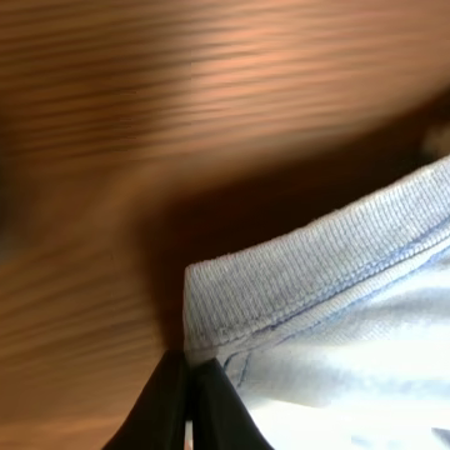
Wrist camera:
> So if I just push forward from here, do I pass within 2 inches of the fabric at pixel column 393, row 325? Return a boolean.
false
> How far should I advance the hand so its fingertips are level with the fabric at pixel column 393, row 325, in inches? Answer in a sentence.
The approach depth from the fingertips to the fabric at pixel column 393, row 325 is about 3.0 inches.
